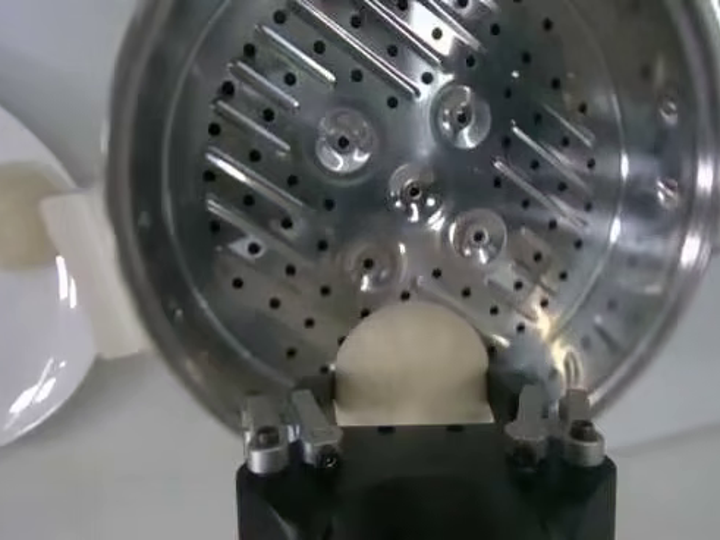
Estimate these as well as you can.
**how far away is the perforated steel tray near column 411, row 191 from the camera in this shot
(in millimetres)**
About 287 mm

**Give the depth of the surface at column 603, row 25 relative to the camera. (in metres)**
About 0.26 m

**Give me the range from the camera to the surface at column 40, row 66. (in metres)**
About 0.39 m

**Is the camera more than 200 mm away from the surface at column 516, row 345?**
Yep

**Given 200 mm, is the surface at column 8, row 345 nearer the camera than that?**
Nope

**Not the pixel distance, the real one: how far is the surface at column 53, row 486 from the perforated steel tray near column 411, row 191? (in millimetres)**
About 435 mm

